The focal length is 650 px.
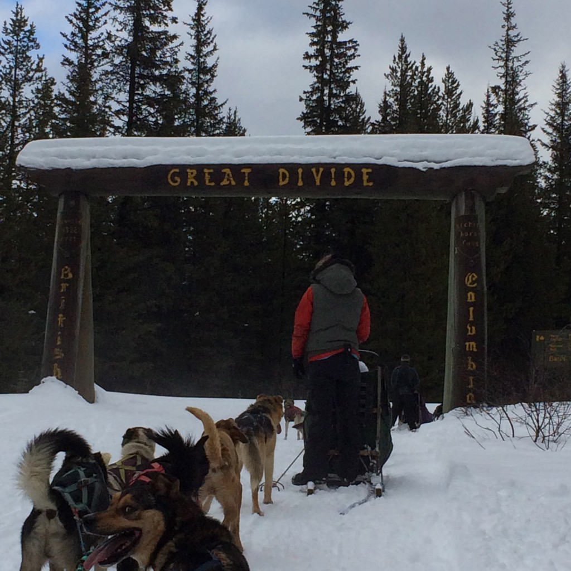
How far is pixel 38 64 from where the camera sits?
28328mm

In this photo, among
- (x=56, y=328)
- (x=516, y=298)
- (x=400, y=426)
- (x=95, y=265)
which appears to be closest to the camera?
(x=56, y=328)

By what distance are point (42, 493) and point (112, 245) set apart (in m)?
22.3

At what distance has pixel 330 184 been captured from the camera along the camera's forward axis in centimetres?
1052

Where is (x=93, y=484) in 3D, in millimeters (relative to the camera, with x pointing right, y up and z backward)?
(-1013, -1048, -3441)

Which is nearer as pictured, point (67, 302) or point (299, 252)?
point (67, 302)

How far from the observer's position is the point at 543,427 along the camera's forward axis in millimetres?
7188

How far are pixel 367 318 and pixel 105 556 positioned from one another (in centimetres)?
391

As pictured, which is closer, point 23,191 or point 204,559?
point 204,559

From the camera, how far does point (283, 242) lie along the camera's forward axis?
1194 inches

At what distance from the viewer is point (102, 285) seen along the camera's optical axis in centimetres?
2494

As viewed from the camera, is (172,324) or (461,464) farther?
(172,324)

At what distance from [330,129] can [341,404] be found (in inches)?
1021

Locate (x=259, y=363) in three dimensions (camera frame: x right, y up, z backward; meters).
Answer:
(-1.16, -3.49, -29.27)

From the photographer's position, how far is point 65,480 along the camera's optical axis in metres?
3.38

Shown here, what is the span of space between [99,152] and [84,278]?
7.09 ft

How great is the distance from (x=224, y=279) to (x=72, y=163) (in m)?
17.8

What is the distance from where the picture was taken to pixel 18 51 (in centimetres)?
2827

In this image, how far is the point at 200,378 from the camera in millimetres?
27203

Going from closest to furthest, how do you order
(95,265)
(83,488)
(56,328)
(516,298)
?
1. (83,488)
2. (56,328)
3. (95,265)
4. (516,298)

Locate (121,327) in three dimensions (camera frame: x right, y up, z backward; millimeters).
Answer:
(-6260, -1589, -24969)

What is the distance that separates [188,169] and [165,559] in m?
8.61

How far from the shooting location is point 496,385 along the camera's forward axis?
35.0 feet
